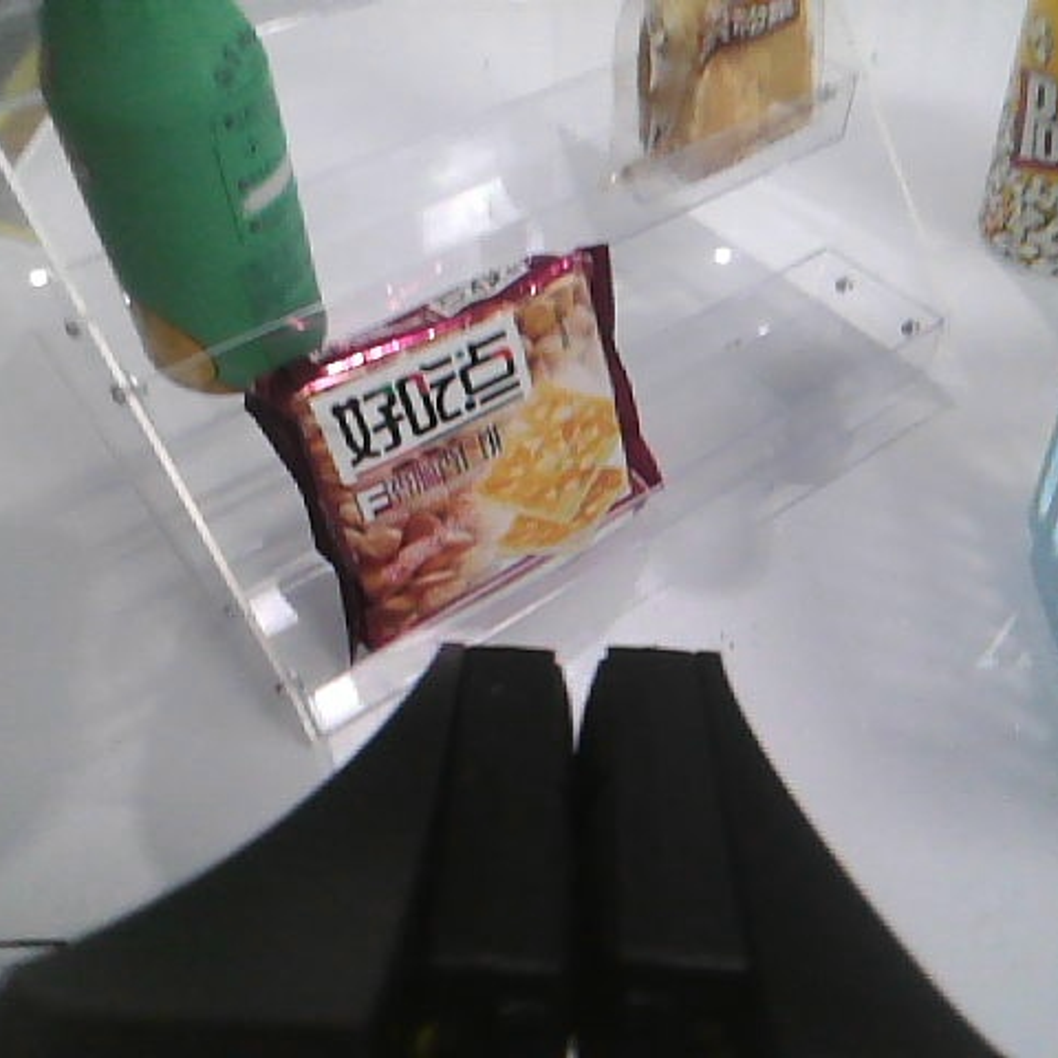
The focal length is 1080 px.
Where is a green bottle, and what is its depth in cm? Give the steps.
Location: (162, 98)
Edge pixels: (89, 208), (288, 161)
Size in pixels = sqrt((288 - 89)^2 + (208 - 161)^2) = 204 px
Actual size ≈ 6.2 cm
Distance from the camera = focal length * actual size / size in pixels = 1080 * 6.2 / 204 = 32.8 cm
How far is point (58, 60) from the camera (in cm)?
30.5
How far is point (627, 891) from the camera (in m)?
0.077
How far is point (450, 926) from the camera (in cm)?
7.4
